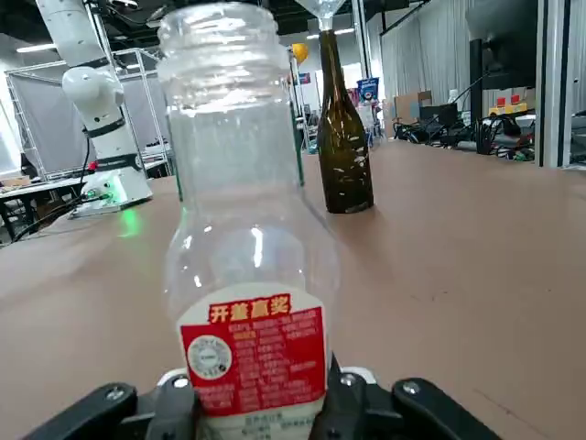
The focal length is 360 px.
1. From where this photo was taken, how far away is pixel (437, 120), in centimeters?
145.3
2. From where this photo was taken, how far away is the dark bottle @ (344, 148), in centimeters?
58.0
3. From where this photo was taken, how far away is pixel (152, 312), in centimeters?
38.5
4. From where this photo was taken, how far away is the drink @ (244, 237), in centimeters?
10.3
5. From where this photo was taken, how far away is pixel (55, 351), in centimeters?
34.0
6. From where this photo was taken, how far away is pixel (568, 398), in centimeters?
19.8
